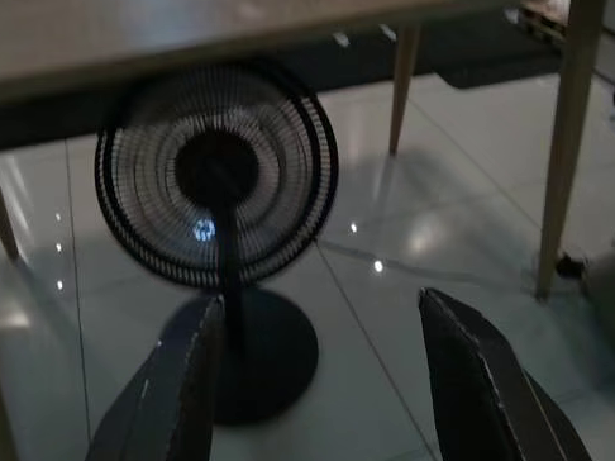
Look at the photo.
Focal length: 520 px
I'm trying to figure out if the surface at 459,310 or the surface at 323,204 is closer to the camera. Which? -> the surface at 459,310
I'm trying to figure out if the surface at 299,85 or the surface at 608,309 is closer to the camera. Which? -> the surface at 299,85
I'm trying to figure out if the surface at 444,276 or the surface at 60,18 is closer to the camera. Which? -> the surface at 60,18
